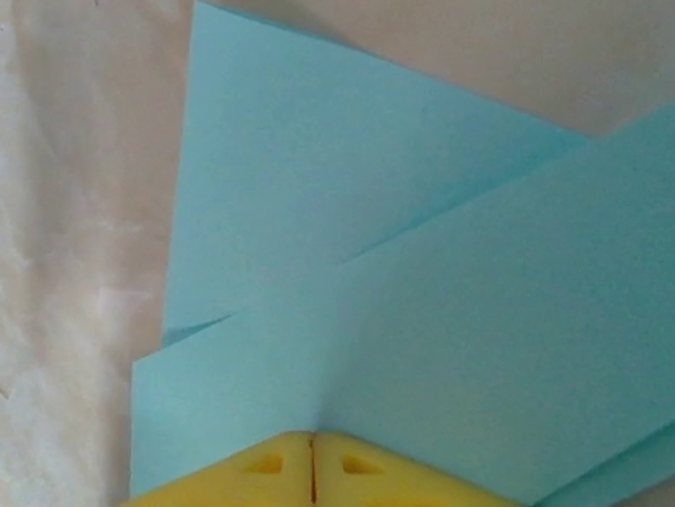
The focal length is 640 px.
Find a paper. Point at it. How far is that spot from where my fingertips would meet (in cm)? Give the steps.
Where the fingertips would meet: pixel (312, 466), depth: about 9.3 cm
Paper: pixel (513, 340), depth: about 6.8 cm
Forward = object depth - fingertip depth = 6.8 - 9.3 = -2.5 cm
Right of the fingertips: about 2.1 cm
Down from the fingertips: about -2.3 cm
Total distance = sqrt(forward^2 + right^2 + down^2) = sqrt((-2.5)^2 + 2.1^2 + (-2.3)^2) = 4.0 cm
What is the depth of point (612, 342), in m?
0.061
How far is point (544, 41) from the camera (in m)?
0.060
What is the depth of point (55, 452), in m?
0.166
